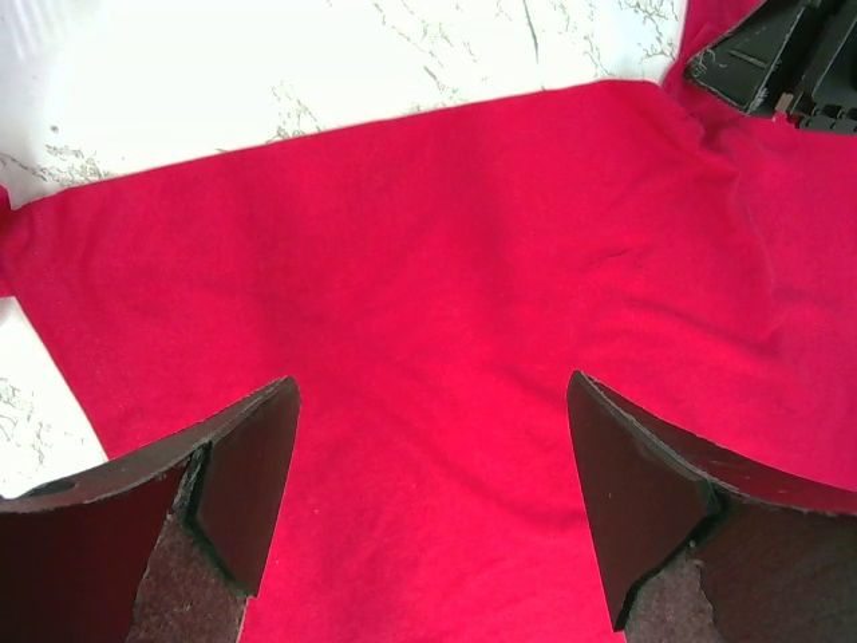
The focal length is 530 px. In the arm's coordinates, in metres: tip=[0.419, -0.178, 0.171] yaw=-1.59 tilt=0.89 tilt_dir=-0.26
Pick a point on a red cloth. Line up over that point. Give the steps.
Red cloth: pixel (430, 267)
Spot straight below the gripper: (358, 352)
Offset right in the image ≈ 0.042 m
Offset up in the image ≈ 0.048 m
Image right, in the arm's axes = (cos(yaw), sin(yaw)) = (cos(-1.59), sin(-1.59)) = (-0.019, -1.000)
Image up, in the arm's axes = (-sin(yaw), cos(yaw)) = (1.000, -0.019)
Move = offset right * image right + offset up * image up = 0.042 * (-0.019, -1.000) + 0.048 * (1.000, -0.019) = (0.047, -0.043) m
Target = tip + move = (0.419, -0.178) + (0.047, -0.043) = (0.466, -0.221) m
Length of the move = sqrt(0.047^2 + (-0.043)^2) = 0.064 m
Already lined up (within 0.02 m)? 0.064 >= 0.02, so no
